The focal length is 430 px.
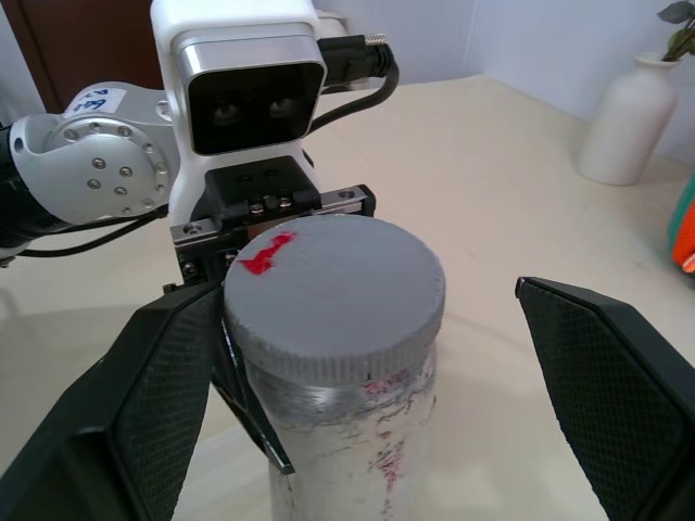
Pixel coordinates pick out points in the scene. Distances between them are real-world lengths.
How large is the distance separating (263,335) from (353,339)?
0.058ft

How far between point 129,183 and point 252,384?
16.7 cm

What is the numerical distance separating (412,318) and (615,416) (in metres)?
0.04

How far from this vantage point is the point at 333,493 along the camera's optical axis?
10.9 cm

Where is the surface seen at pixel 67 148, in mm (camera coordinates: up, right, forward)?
(54, -131, 206)

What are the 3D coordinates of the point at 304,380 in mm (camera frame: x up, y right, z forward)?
(-23, -7, 83)

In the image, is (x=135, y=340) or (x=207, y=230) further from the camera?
(x=207, y=230)

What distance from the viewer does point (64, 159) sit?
20.7 centimetres

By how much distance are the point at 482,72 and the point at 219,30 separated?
89.1 centimetres

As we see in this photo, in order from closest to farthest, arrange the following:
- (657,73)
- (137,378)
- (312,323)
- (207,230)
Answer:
(137,378)
(312,323)
(207,230)
(657,73)

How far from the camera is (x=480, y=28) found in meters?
0.86

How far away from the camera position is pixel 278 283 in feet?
0.31

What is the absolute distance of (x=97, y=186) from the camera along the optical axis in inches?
8.66

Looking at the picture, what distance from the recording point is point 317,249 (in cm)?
10.4

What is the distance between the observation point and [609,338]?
6.9cm

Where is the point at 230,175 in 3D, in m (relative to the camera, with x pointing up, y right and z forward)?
(0.030, -0.039, 0.153)

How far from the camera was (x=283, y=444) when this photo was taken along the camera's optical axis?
0.338ft

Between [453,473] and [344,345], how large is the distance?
20.7cm

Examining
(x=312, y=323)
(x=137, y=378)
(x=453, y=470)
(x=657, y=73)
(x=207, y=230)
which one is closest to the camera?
(x=137, y=378)

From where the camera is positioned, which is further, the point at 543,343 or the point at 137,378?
the point at 543,343

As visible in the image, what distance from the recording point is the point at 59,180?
212mm

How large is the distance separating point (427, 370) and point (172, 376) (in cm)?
5.4

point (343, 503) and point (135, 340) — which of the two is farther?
point (343, 503)
